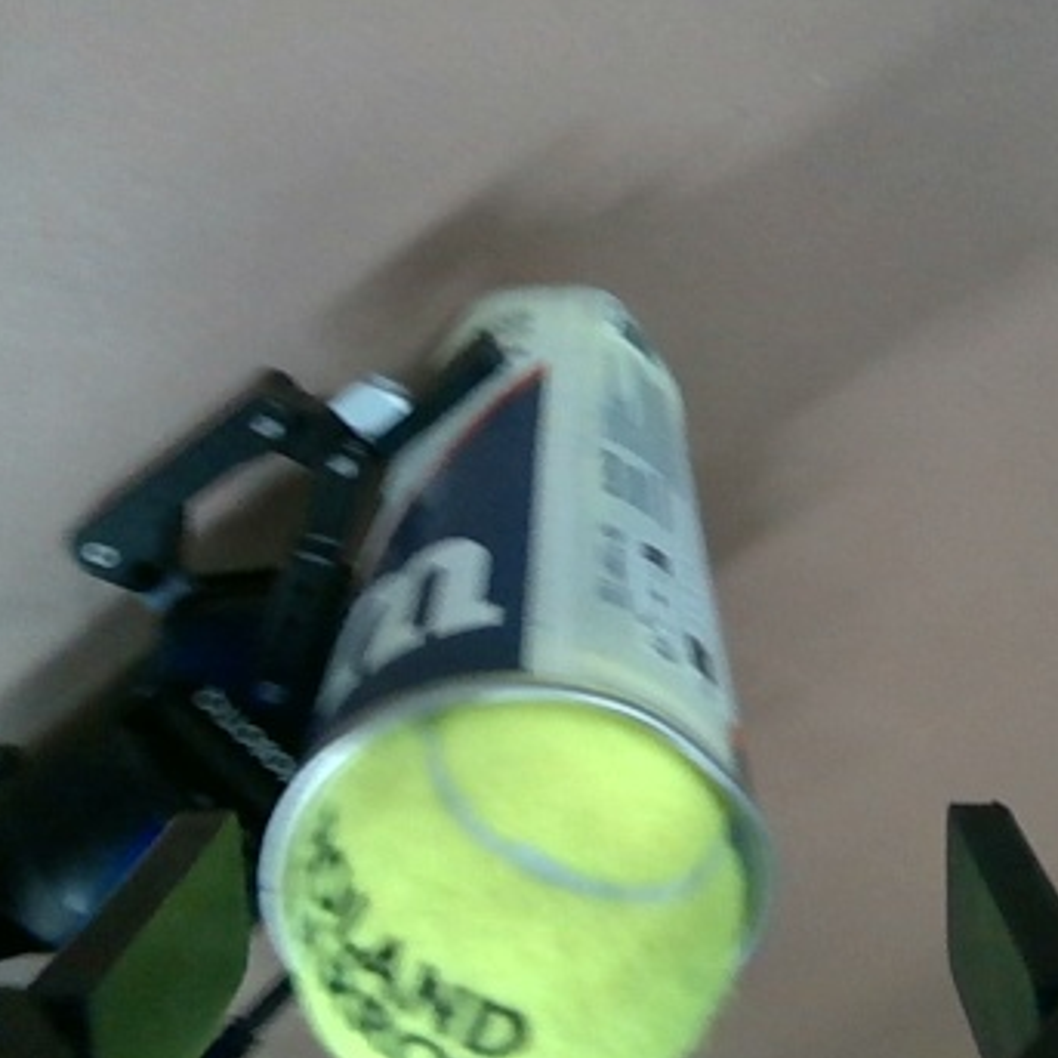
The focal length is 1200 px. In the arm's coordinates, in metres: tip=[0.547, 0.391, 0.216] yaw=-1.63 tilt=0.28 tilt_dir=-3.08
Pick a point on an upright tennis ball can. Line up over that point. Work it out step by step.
Upright tennis ball can: at (559, 525)
Going straight down, the gripper lands at: (597, 807)
Offset right in the picture ≈ -0.007 m
Offset up in the picture ≈ 0.019 m
Picture right, in the arm's axes = (cos(yaw), sin(yaw)) = (cos(-1.63), sin(-1.63)) = (-0.059, -0.998)
Picture up, in the arm's axes = (-sin(yaw), cos(yaw)) = (0.998, -0.059)
Move = offset right × picture right + offset up × picture up = -0.007 × (-0.059, -0.998) + 0.019 × (0.998, -0.059) = (0.019, 0.006) m
Target = tip + move = (0.547, 0.391) + (0.019, 0.006) = (0.566, 0.397) m
Length of the move = √(0.019² + 0.006²) = 0.01992 m
Lined up before the move (within 0.02 m)? 0.01992 < 0.02, so yes
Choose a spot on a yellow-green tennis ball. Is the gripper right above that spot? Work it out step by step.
Yellow-green tennis ball: at (507, 896)
Going straight down, the gripper lands at: (597, 807)
Offset right in the picture ≈ -0.013 m
Offset up in the picture ≈ -0.012 m
Picture right, in the arm's axes = (cos(yaw), sin(yaw)) = (cos(-1.63), sin(-1.63)) = (-0.059, -0.998)
Picture up, in the arm's axes = (-sin(yaw), cos(yaw)) = (0.998, -0.059)
Move = offset right × picture right + offset up × picture up = -0.013 × (-0.059, -0.998) + (-0.012) × (0.998, -0.059) = (-0.011, 0.014) m
Target = tip + move = (0.547, 0.391) + (-0.011, 0.014) = (0.536, 0.405) m
Length of the move = √((-0.011)² + 0.014²) = 0.018 m
Lined up (within 0.02 m)? 0.018 < 0.02, so yes
